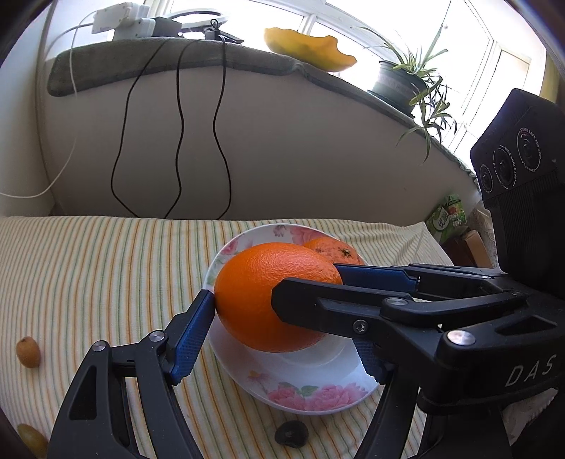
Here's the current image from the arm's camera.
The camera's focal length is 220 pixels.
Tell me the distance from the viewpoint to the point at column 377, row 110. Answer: 34.7 centimetres
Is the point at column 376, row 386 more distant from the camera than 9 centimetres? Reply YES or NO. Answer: YES
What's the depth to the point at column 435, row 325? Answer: 4.7 centimetres
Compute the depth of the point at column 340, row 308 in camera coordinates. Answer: 6.7 centimetres
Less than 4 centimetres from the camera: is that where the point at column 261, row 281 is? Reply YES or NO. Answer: NO
